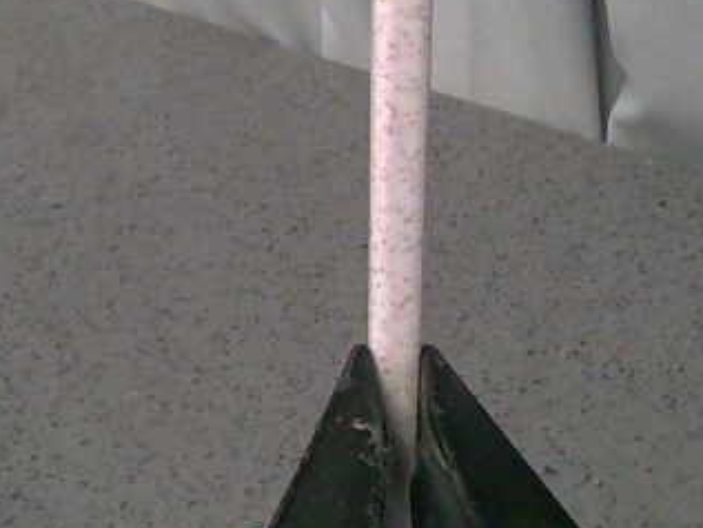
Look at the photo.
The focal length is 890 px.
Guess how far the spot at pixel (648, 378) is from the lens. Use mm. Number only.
300

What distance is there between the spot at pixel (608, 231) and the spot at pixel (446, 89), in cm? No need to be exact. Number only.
13

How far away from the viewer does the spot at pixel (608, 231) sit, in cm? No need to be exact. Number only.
35

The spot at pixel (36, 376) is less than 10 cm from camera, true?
No.

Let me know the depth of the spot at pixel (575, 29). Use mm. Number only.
365

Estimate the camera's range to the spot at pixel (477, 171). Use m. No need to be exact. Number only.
0.39

